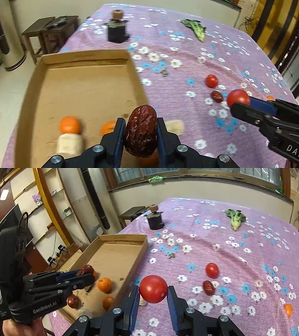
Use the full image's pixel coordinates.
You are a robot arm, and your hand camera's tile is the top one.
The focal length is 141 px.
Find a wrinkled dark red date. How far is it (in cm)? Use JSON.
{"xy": [141, 133], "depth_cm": 10.1}
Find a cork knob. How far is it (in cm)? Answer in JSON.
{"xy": [117, 14], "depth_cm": 34.8}
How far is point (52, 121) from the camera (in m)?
0.198
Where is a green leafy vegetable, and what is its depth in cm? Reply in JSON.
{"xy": [196, 32], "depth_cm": 48.6}
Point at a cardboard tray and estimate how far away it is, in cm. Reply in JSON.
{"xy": [32, 82], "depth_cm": 21.0}
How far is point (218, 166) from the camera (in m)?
0.060
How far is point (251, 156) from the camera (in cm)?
19.0
